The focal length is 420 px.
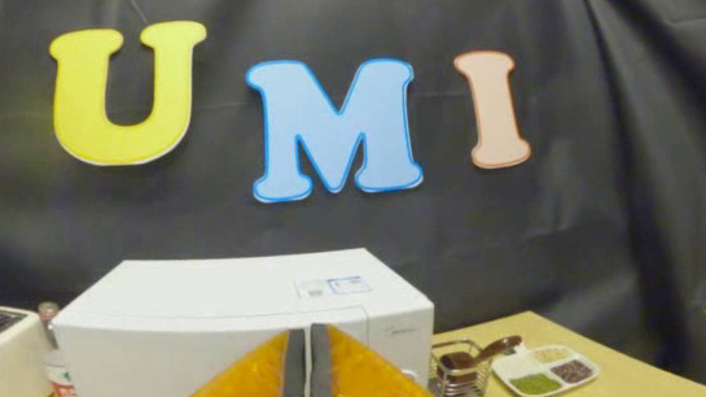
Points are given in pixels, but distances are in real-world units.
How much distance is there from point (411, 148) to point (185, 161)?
0.472 metres

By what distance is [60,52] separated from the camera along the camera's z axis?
0.667 m

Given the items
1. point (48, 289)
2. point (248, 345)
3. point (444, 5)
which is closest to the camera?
point (248, 345)

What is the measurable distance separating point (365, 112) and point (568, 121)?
1.875ft

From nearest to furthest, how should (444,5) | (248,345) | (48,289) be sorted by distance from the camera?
1. (248,345)
2. (48,289)
3. (444,5)

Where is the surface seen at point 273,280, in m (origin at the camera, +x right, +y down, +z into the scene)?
(-0.107, 0.133, 0.564)

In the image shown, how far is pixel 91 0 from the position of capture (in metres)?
0.690

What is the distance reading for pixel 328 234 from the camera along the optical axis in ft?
2.772

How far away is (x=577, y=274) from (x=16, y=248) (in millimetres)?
1329

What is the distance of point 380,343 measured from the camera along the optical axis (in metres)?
0.440

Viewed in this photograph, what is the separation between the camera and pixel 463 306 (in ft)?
2.956

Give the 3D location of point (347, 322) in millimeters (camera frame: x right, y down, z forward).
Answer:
(-2, 150, 425)

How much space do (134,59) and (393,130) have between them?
1.910 feet

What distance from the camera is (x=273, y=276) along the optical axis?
583mm

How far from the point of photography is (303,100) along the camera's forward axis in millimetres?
819

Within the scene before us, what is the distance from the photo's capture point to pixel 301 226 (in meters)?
0.832

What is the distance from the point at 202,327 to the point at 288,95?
57.1 cm

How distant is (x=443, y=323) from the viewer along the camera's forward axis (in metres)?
0.892

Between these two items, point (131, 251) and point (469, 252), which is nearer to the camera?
point (131, 251)

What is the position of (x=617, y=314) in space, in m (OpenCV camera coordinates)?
(0.774, 0.409, 0.987)

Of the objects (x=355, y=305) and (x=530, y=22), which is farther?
(x=530, y=22)

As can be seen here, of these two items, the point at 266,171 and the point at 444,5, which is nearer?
the point at 266,171

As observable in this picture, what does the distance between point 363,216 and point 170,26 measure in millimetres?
612
